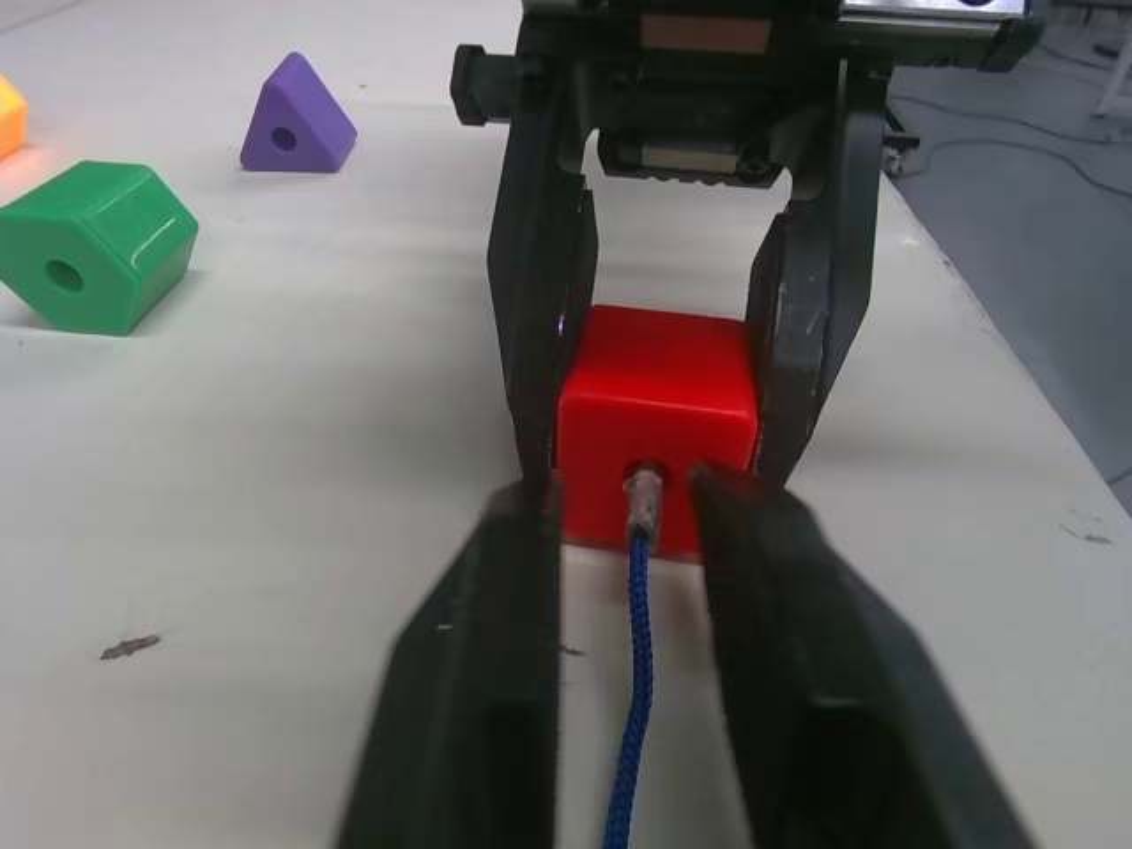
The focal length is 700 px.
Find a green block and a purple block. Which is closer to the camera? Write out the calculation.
Green block: pixel (96, 243), depth ≈ 14.1 cm
Purple block: pixel (301, 131), depth ≈ 21.6 cm
Depths: 14.1 < 21.6
Answer: green block
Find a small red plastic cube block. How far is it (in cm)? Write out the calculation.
Position in the image: (658, 390)
Opposite edges: (558, 420), (753, 442)
Size in pixels = √((753 − 558)² + (442 − 420)²) = 196 px
Real size ≈ 2.9 cm
Depth = focal length × real size ÷ size in pixels = 700 × 2.9 ÷ 196 = 10.4 cm
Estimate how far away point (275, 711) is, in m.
0.10
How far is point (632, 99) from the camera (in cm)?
12.8
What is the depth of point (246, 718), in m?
0.09
